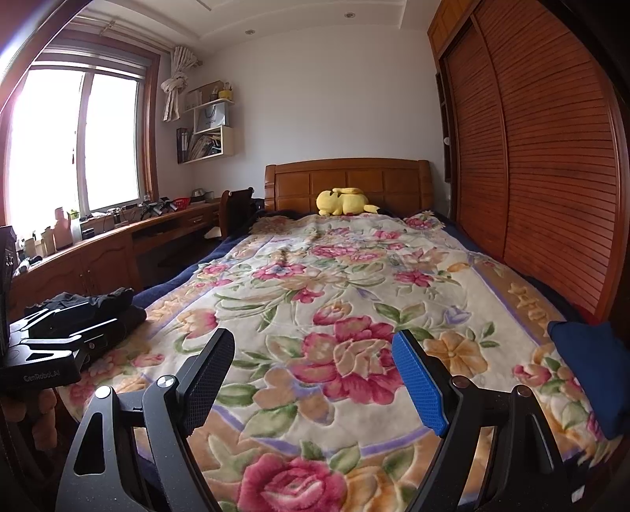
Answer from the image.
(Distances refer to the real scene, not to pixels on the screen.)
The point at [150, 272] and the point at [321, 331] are 54 in apart.
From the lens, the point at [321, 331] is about 22 in away.
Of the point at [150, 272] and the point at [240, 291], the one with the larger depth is the point at [150, 272].
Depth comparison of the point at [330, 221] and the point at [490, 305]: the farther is the point at [330, 221].
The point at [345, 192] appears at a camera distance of 66 in.
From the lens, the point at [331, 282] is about 31 in away.
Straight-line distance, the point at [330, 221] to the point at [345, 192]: 10 in.
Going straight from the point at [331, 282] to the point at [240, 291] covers 12 in.
